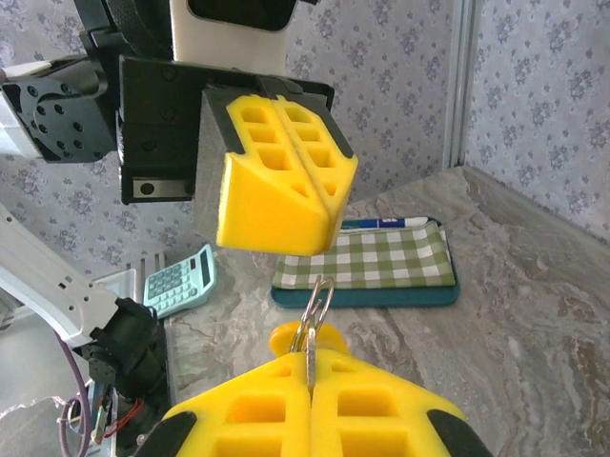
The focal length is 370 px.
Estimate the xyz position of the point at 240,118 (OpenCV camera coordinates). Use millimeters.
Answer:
(-23, -38, 128)

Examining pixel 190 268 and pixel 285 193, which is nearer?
pixel 285 193

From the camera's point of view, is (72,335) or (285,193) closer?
(285,193)

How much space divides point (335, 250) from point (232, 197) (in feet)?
1.936

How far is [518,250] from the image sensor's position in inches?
25.12

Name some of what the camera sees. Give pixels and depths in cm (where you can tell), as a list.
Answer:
- pale blue calculator [181,281]: 67.7 cm
- teal tray [381,297]: 59.3 cm
- silver keyring [316,303]

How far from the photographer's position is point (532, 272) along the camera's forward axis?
0.595 metres

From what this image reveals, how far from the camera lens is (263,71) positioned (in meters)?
0.168

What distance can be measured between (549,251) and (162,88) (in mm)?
681

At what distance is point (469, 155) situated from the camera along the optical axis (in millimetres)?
900

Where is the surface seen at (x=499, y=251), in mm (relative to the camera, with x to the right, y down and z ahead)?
(337, 40, 645)

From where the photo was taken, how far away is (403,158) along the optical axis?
0.896 metres

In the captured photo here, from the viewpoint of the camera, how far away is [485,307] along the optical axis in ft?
1.828

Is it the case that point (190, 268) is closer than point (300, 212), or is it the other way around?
point (300, 212)

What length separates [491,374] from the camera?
0.474 meters

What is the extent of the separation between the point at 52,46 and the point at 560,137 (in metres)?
0.849

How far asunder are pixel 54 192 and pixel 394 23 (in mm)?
705

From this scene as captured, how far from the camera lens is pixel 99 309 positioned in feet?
1.454
